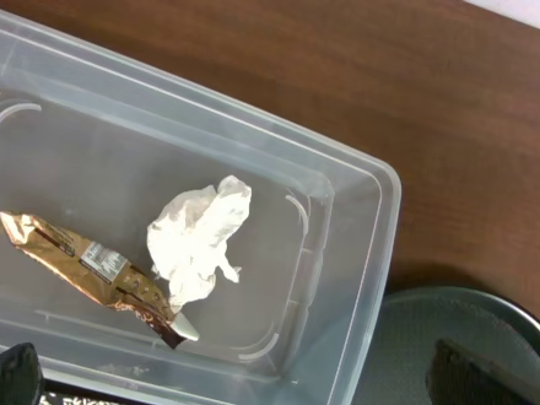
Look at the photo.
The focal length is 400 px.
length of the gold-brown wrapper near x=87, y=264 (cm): 13.7
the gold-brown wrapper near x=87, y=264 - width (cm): 3.6
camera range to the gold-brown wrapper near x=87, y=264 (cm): 29.6
